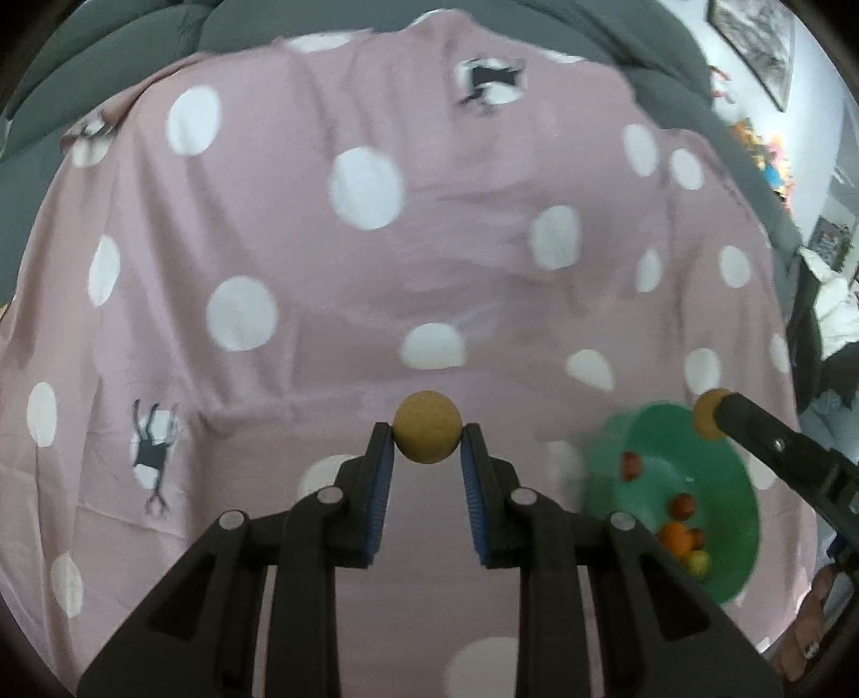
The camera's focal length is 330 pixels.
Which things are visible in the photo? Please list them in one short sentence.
The photo shows a pink cloth with white dots, dark gripper jaws, a green bowl, several small round objects, a grey padded surface, part of a hand and a framed picture.
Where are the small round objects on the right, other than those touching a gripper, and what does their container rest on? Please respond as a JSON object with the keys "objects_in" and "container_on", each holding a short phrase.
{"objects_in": "green bowl", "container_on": "pink cloth with white dots"}
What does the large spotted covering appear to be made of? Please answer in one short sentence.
It appears to be made of fabric.
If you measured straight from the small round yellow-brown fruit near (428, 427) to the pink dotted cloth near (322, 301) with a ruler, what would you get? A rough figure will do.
around 23cm
